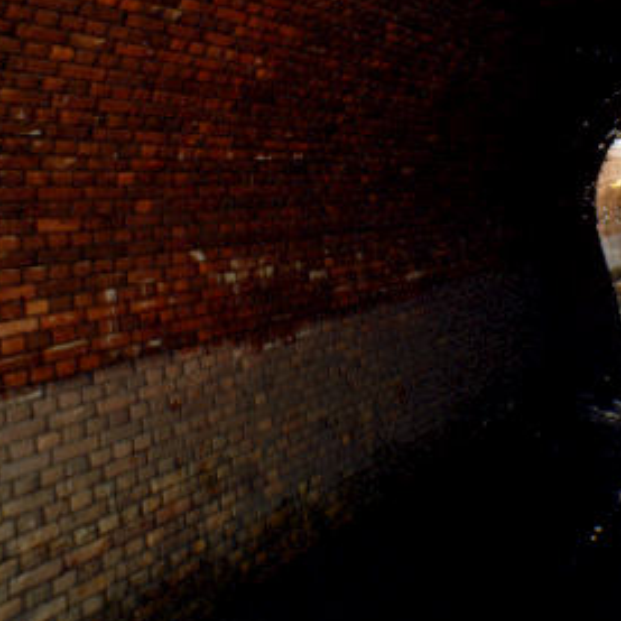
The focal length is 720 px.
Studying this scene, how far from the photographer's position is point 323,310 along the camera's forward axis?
6381 mm

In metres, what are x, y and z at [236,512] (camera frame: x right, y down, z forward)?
(-0.49, 1.31, 5.39)

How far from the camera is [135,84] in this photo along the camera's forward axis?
4.38m

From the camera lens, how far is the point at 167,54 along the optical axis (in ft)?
14.5

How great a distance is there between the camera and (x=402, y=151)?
23.6ft

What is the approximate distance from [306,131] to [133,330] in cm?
222

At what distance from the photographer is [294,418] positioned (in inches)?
235

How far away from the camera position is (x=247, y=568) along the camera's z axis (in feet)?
17.8

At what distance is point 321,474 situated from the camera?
613cm

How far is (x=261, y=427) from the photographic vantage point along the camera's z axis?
18.6 feet

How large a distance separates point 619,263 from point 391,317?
2632 cm

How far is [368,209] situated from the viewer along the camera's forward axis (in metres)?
6.97

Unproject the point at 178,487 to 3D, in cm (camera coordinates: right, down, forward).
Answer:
(-84, 107, 502)

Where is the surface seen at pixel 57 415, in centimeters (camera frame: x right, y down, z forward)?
(-143, 55, 439)

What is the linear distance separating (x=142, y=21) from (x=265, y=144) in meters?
1.66

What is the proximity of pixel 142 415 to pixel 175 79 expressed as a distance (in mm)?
2169
